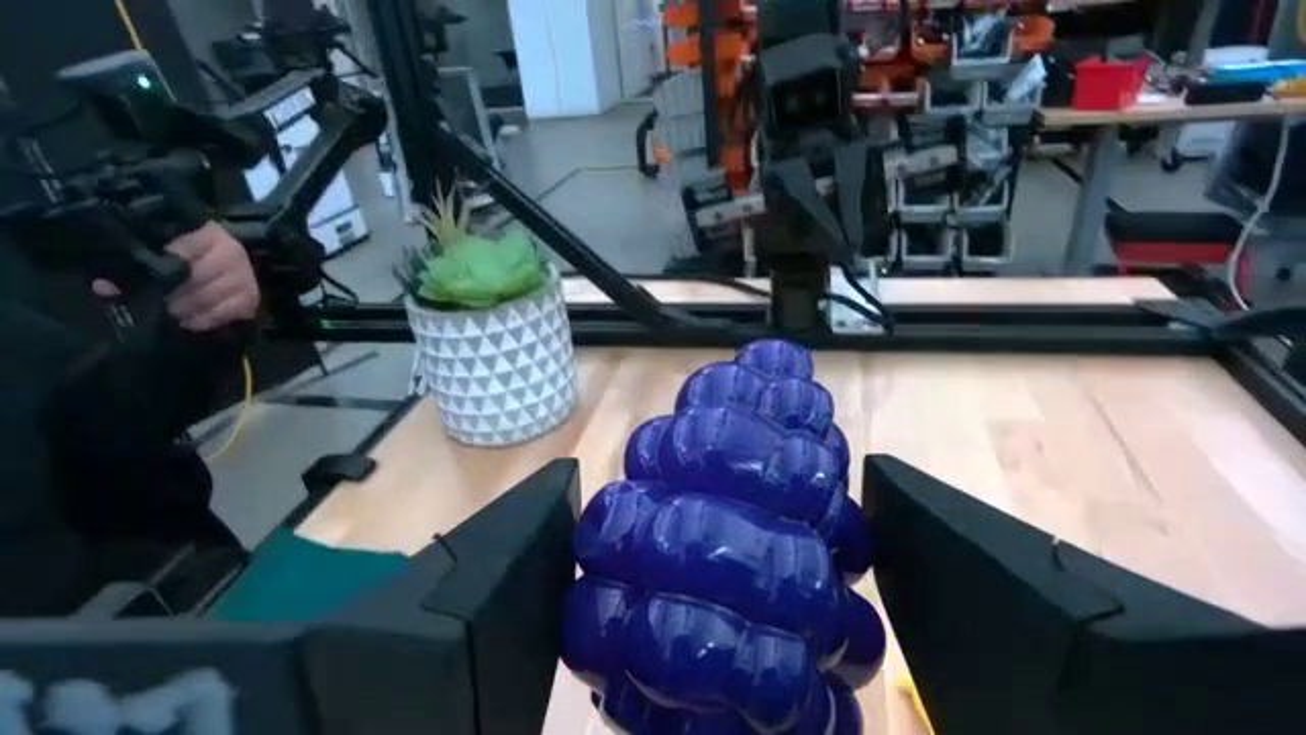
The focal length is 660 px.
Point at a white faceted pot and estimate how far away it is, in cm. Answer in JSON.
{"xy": [496, 356], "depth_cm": 53.8}
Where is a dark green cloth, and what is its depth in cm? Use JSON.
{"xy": [307, 578], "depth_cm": 43.9}
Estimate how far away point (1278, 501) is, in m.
0.437
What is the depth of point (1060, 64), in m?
1.980
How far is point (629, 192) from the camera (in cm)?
425.1
